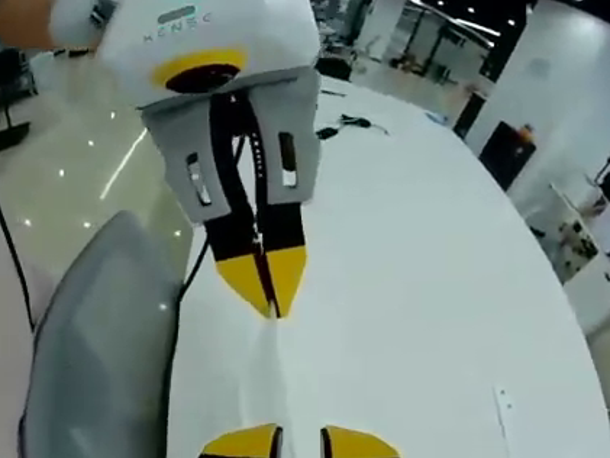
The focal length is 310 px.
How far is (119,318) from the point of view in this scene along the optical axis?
326mm

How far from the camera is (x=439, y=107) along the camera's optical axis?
5104mm

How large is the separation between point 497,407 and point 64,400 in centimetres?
68.1

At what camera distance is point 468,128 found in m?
3.052

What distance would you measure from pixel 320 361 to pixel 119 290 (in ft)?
0.996

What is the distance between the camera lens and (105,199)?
1.873 metres

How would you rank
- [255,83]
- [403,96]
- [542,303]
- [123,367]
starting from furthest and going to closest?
[403,96]
[542,303]
[123,367]
[255,83]

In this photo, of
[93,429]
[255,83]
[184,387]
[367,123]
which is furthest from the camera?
[367,123]

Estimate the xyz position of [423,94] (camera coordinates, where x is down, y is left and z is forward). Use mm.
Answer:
(-2714, -2299, 5318)

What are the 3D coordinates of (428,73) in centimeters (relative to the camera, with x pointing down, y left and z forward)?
(-342.3, -258.3, 557.8)

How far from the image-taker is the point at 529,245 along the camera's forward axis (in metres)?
0.928

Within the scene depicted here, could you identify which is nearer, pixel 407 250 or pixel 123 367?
pixel 123 367

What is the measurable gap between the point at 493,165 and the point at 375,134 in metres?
1.915

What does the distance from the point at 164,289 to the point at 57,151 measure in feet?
9.171

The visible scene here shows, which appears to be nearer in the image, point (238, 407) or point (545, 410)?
point (238, 407)

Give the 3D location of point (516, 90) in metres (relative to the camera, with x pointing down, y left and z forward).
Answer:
(-1.530, -2.140, 2.371)

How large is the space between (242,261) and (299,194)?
0.046m

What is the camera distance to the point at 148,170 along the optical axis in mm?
2194

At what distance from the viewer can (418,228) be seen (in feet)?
2.435

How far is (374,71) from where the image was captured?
5.487 metres

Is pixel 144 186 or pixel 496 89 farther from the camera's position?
pixel 496 89

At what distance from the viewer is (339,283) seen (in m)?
0.542

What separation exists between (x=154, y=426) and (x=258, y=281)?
0.309 metres
